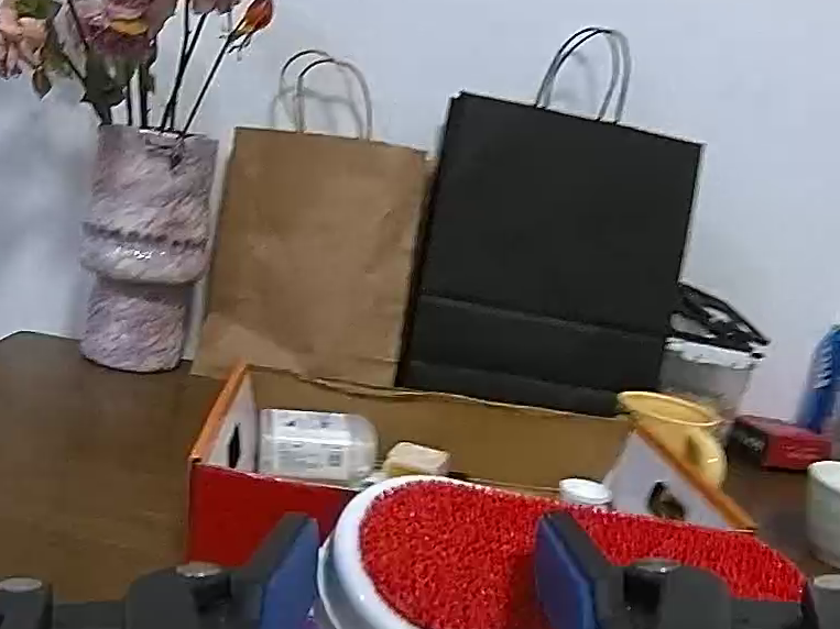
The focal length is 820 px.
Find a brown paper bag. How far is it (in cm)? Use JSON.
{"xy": [316, 227], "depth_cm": 82.1}
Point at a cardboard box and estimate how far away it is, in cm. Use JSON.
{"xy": [500, 444], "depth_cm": 66.8}
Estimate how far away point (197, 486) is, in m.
0.414
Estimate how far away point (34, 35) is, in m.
0.638
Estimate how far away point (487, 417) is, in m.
0.663
